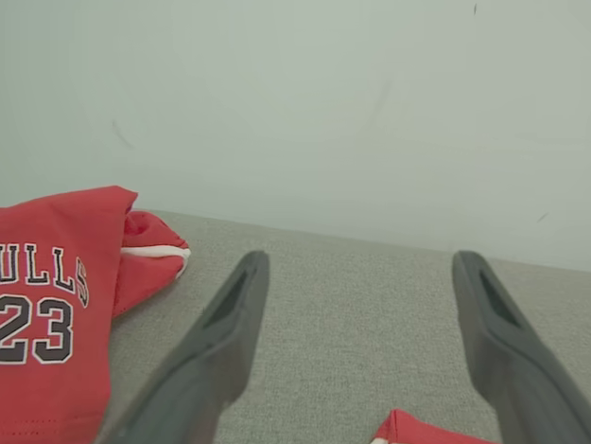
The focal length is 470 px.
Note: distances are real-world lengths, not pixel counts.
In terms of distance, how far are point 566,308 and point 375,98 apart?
31.9 centimetres

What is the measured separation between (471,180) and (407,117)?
12.4cm

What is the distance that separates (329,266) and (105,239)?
19.1 cm

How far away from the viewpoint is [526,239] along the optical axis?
633mm

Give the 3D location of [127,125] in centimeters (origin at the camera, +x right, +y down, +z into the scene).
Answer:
(-20.6, -12.0, 60.5)

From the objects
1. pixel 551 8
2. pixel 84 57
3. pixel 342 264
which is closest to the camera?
pixel 342 264

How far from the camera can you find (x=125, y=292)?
31.4cm

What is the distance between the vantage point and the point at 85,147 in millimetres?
624

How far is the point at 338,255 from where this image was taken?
0.432 m

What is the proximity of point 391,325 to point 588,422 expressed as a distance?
289 millimetres

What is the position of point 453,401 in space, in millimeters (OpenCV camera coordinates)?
(98, 112, 281)

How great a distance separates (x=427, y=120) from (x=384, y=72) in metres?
0.081

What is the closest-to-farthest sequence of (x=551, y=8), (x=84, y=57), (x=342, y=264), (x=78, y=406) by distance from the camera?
(x=78, y=406)
(x=342, y=264)
(x=551, y=8)
(x=84, y=57)

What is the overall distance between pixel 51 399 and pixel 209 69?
42.9cm

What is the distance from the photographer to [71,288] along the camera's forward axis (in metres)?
0.252

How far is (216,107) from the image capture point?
583mm

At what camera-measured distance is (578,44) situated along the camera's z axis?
50.8 centimetres

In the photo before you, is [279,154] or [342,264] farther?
[279,154]

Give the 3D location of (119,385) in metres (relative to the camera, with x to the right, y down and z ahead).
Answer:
(-0.098, 0.092, 0.276)

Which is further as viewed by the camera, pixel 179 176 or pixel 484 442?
pixel 179 176

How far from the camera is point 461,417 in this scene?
270 millimetres

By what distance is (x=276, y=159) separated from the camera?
0.608 metres

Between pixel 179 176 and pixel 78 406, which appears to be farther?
pixel 179 176
